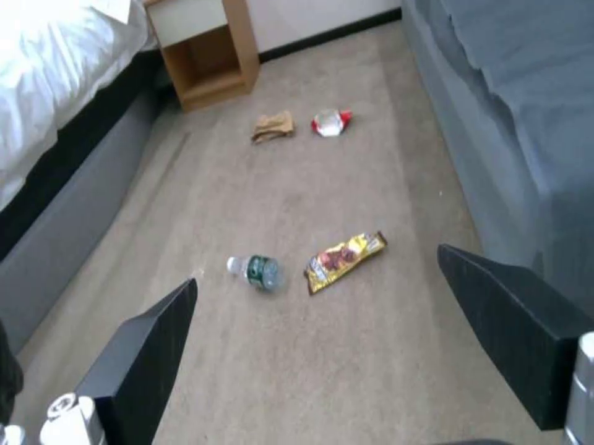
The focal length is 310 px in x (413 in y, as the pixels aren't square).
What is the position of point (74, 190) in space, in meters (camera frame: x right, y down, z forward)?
(-0.762, -0.072, 1.029)

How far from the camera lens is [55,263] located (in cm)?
96.1

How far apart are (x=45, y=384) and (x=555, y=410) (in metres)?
1.04

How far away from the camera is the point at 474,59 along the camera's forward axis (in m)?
0.53

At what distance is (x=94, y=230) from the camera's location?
1101mm

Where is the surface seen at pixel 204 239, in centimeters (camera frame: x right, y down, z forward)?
(-29.1, 5.1, 95.4)

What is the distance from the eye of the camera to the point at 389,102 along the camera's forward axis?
3.739ft

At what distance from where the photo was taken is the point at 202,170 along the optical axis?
4.023 ft

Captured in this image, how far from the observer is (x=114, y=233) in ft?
3.70

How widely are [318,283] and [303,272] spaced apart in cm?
5.6

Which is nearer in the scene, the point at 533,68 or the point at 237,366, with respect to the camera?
the point at 533,68

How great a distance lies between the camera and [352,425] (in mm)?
526

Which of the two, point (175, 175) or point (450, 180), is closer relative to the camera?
point (450, 180)

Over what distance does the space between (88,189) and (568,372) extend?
1305mm

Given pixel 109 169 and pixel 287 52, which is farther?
pixel 287 52

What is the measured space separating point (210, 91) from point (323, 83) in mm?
613

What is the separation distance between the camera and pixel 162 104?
1.88 m
